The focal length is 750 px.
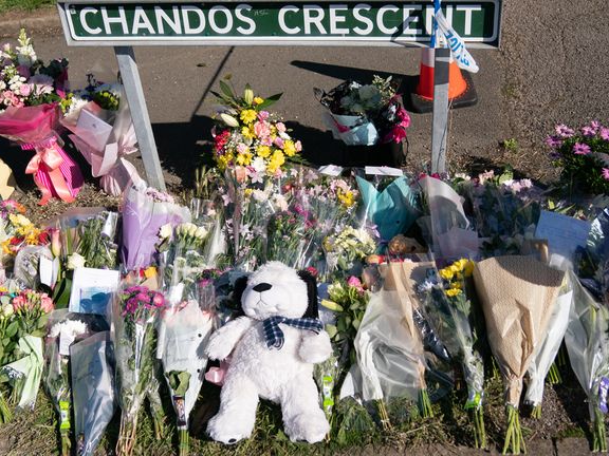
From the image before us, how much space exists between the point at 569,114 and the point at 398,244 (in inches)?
86.3

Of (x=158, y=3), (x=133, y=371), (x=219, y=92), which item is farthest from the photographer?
(x=219, y=92)

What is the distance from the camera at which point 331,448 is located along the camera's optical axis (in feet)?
11.0

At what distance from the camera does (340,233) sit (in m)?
4.04

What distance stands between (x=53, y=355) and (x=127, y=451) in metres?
0.65

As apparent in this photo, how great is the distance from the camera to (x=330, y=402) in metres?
3.37

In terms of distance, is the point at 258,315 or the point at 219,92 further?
the point at 219,92

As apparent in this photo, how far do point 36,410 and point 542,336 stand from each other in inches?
95.1

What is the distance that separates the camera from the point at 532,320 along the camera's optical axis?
10.8ft

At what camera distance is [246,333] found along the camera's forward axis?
3.50 meters

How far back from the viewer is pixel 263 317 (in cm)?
347

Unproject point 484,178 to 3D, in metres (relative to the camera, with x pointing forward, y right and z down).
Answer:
(4.39, 1.04, -0.28)

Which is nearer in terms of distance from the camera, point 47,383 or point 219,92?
point 47,383

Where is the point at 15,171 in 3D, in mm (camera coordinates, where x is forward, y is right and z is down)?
(5413, -2126, -416)

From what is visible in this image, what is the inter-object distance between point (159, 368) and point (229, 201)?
1.25 m

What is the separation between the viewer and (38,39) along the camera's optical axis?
722 centimetres

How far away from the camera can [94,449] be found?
11.0 ft

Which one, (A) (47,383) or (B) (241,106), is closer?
(A) (47,383)

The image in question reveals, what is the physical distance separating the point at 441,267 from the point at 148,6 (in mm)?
2112

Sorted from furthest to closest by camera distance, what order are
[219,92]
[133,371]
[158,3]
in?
[219,92] → [158,3] → [133,371]

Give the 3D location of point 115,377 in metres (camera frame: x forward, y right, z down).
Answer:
(3.47, -0.88, 0.70)

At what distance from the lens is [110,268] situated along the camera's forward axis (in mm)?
4143

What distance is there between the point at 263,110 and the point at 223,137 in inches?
17.7
